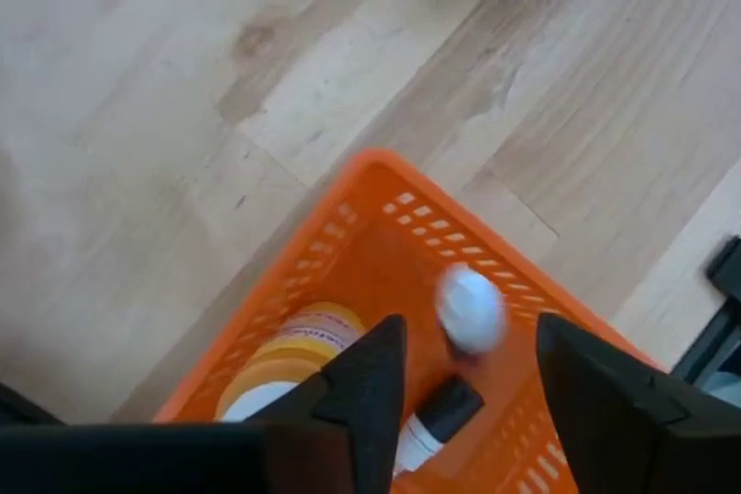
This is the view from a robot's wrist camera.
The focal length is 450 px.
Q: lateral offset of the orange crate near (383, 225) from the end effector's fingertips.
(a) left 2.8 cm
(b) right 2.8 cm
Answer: a
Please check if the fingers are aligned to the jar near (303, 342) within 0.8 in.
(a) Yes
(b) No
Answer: b
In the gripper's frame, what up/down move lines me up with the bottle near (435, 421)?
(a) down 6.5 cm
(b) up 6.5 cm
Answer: a
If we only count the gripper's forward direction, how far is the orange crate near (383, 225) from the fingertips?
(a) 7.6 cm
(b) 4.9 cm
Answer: a
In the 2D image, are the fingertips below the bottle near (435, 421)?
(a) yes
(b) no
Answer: b
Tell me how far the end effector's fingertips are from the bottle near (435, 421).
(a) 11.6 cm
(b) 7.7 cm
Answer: b
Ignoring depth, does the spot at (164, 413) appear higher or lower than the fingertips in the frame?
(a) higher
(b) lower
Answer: b
